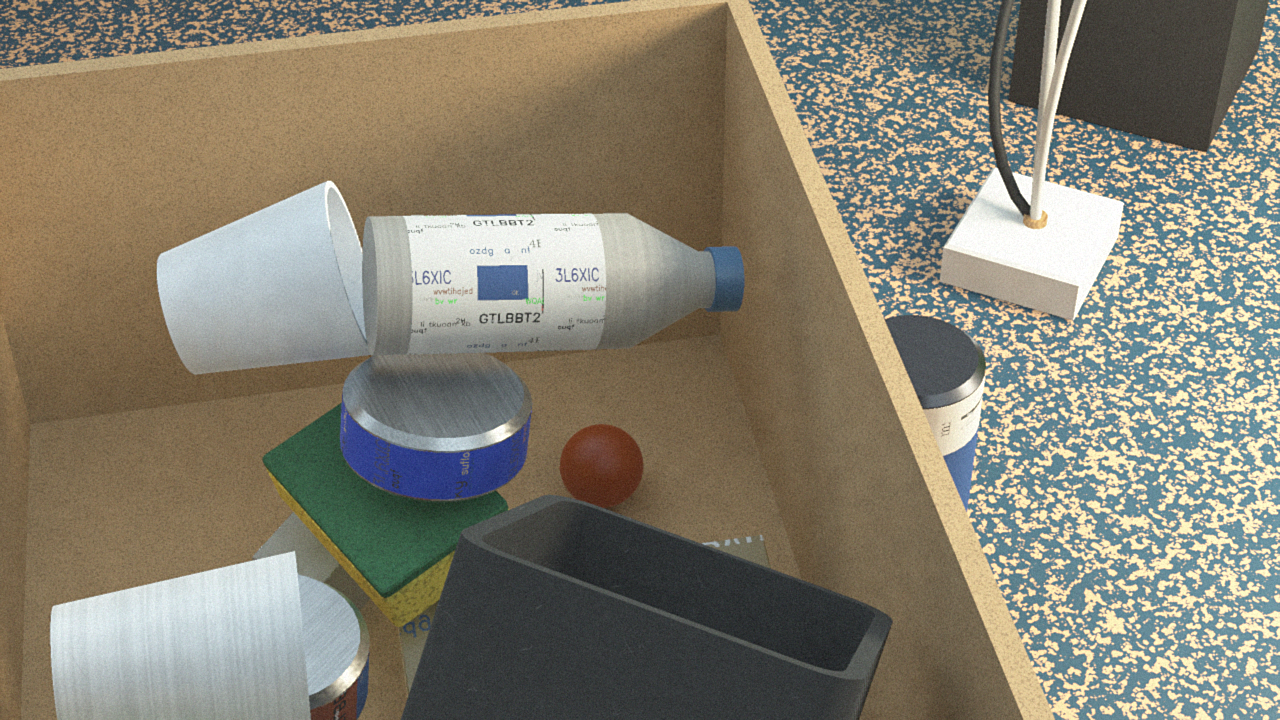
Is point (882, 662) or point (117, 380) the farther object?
point (117, 380)

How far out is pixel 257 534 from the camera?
1.097 m

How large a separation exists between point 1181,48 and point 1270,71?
0.136 meters

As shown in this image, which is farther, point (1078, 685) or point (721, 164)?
point (721, 164)

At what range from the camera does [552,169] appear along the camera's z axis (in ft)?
3.659

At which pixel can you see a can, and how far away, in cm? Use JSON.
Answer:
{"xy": [435, 425], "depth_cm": 94.3}

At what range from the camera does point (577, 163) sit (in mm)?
1116

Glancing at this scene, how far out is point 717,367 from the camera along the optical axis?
1.191 metres

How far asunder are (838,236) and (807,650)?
190 mm

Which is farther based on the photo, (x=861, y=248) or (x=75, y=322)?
(x=861, y=248)

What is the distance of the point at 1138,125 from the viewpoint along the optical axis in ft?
4.434

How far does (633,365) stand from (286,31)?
41.8 cm

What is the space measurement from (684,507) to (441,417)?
0.661 feet

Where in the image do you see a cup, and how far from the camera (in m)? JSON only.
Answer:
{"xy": [186, 648], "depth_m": 0.806}

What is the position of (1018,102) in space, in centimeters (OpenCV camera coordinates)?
(24.2, -16.5, 138.2)

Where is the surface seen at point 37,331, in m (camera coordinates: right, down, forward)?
(-0.313, -0.015, 1.121)

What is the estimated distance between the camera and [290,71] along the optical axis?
104.7 cm

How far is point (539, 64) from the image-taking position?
107.2cm

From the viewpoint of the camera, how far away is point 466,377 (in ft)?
3.207
